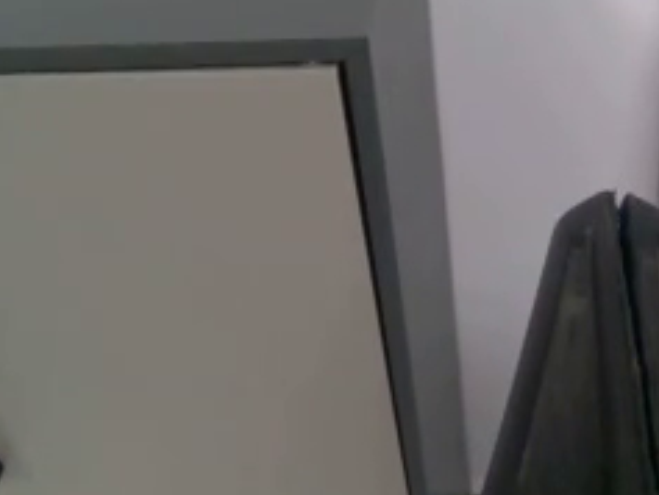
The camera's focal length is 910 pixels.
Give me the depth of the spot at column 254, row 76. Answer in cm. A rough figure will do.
The estimated depth of the spot at column 254, row 76 from the camera is 36 cm.
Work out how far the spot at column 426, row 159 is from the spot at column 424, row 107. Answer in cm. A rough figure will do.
The segment joining the spot at column 426, row 159 and the spot at column 424, row 107 has a length of 3 cm.
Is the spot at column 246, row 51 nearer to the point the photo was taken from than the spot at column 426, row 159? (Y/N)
Y.
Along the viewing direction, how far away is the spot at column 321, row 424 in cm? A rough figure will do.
Seen from the camera, the spot at column 321, row 424 lies at a depth of 50 cm.
